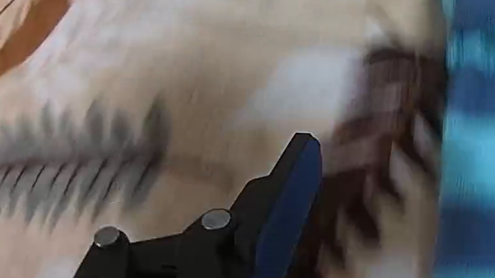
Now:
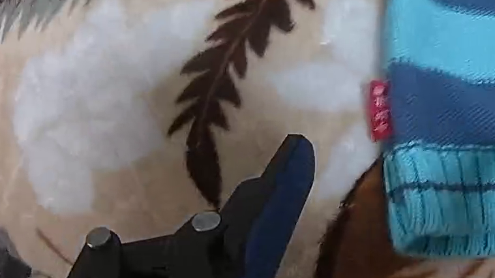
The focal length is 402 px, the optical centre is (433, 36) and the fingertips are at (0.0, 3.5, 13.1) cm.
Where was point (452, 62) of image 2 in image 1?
out of view
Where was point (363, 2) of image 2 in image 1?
[404, 267]
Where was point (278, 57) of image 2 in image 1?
out of view
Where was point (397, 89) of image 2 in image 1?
out of view
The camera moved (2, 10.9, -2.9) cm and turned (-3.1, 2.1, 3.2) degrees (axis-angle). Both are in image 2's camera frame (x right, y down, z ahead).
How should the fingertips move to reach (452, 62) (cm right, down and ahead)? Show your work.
Match in image 1: out of view, so can't triangulate
Estimated depth ~ 16.8 cm
Right of the camera = (x - centre x) * depth / focal length = (452 - 433) * 16.8 / 402 = 0.8 cm
Down from the camera = (y - centre y) * depth / focal length = (62 - 36) * 16.8 / 402 = 1.1 cm
From the fingertips = (right, down, depth) - fingertips = (0.8, 1.1, 16.8) - (0.0, 3.5, 13.1) = (0.8, -2.4, 3.7) cm
Between the fingers? no
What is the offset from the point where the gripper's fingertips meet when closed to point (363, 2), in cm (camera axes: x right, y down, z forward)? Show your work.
Match in image 1: (404, 267)
Lens distortion: too large to triangulate
Estimated depth ~ 18.7 cm
Right of the camera = (x - centre x) * depth / focal length = (363 - 433) * 18.7 / 402 = -3.3 cm
Down from the camera = (y - centre y) * depth / focal length = (2 - 36) * 18.7 / 402 = -1.6 cm
From the fingertips = (right, down, depth) - fingertips = (-3.3, -1.6, 18.7) - (0.0, 3.5, 13.1) = (-3.3, -5.1, 5.6) cm
Between the fingers? no
